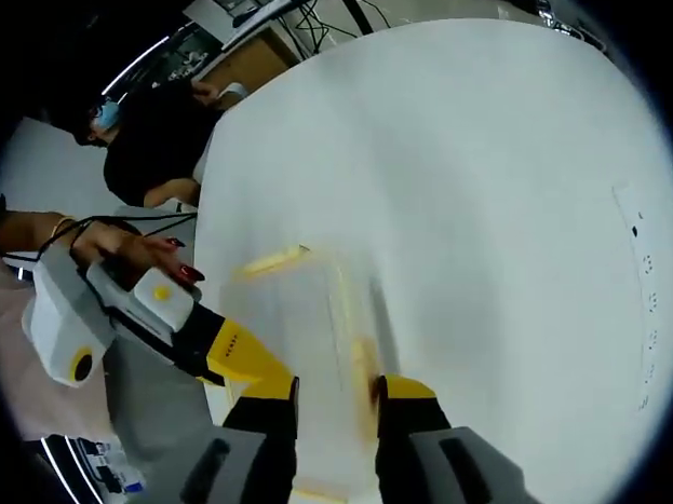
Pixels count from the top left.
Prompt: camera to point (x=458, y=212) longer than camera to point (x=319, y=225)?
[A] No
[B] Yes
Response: A

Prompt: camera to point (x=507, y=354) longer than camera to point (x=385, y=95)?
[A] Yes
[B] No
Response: B

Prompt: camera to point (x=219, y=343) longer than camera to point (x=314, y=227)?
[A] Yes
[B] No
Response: B

